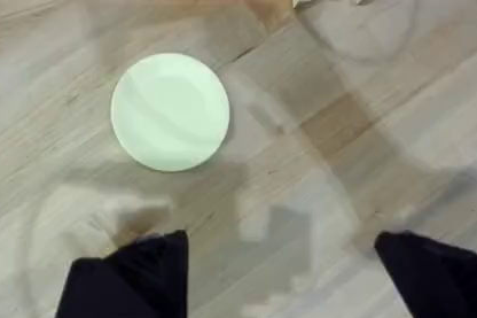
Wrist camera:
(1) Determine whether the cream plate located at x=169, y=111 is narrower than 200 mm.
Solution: yes
